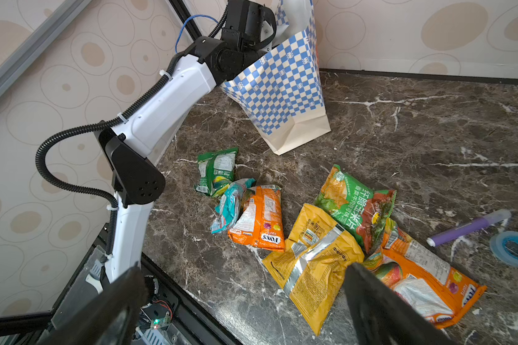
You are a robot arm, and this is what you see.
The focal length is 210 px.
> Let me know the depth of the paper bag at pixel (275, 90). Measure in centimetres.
Approx. 41.2 centimetres.
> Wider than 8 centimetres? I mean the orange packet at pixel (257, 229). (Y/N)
Y.
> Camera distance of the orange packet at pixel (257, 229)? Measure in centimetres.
Approx. 46.8 centimetres.
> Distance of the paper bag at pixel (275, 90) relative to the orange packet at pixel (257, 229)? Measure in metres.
Approx. 0.283 metres.
